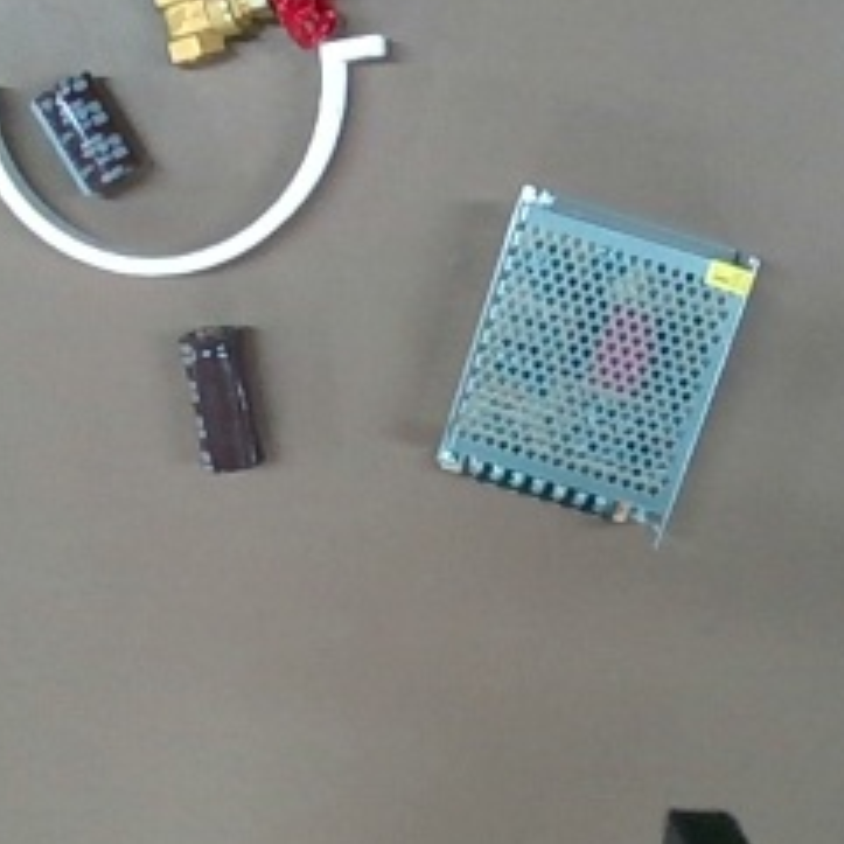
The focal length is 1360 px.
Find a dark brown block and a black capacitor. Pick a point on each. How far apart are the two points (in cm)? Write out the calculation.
Dark brown block: at (229, 397), depth ≈ 59.7 cm
Black capacitor: at (89, 131), depth ≈ 57.4 cm
Gap in the image plane ≈ 12.7 cm
Depth gap = 59.7 − 57.4 = 2.3 cm
Straight-line distance = √(gap in the image plane² + depth gap²) = √(12.7² + 2.3²) = 12.9 cm
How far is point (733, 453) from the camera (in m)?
0.607
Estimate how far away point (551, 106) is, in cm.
58.4
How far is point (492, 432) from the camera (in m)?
0.584
